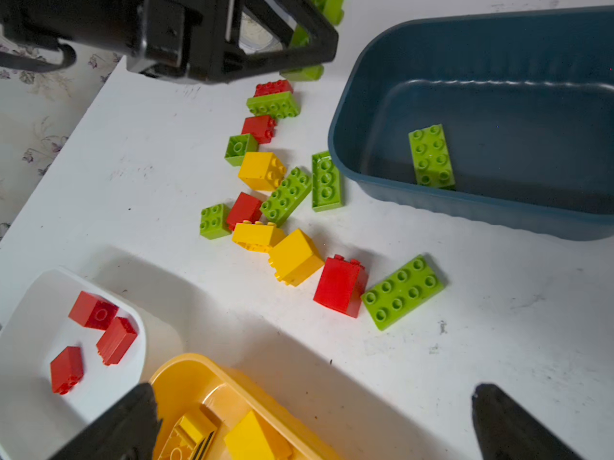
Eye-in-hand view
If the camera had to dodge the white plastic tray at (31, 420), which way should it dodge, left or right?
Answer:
right
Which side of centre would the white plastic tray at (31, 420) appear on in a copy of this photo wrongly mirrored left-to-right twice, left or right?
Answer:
left
